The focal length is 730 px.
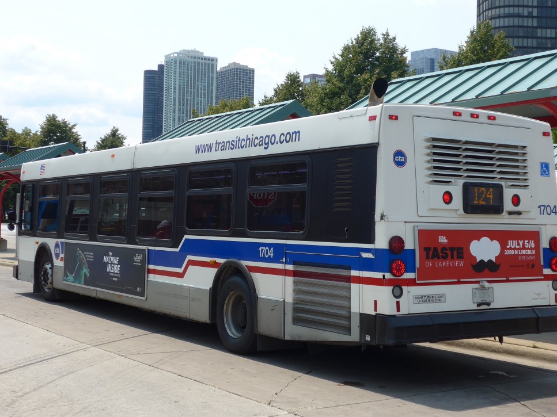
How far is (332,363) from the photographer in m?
9.09

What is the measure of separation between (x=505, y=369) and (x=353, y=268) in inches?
105

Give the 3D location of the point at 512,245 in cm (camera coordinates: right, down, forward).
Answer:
(267, 43, 821)

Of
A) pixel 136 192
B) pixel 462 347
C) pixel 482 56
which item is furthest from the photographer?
pixel 482 56

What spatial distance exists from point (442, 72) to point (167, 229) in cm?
625

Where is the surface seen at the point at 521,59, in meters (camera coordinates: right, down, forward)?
(3.97, -2.44, 11.77)

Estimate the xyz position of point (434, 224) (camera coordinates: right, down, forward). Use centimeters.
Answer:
(164, 16, 762)

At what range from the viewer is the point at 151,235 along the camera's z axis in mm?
11522

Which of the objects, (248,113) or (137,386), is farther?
(248,113)

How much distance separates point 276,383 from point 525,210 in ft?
11.5

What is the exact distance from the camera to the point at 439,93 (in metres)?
12.2

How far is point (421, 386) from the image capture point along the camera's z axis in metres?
7.80

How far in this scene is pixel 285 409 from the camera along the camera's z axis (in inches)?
261

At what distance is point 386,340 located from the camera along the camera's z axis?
23.4 feet

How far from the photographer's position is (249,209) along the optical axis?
30.7 ft

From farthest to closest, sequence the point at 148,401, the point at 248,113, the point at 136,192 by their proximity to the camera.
1. the point at 248,113
2. the point at 136,192
3. the point at 148,401

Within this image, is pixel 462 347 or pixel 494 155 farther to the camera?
pixel 462 347

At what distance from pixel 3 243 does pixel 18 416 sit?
2930 cm

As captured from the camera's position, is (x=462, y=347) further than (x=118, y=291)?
No

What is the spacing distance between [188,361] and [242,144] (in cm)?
287

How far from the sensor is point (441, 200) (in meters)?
7.70

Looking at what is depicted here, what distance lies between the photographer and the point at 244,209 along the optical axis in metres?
9.44

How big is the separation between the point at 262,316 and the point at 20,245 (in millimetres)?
9309
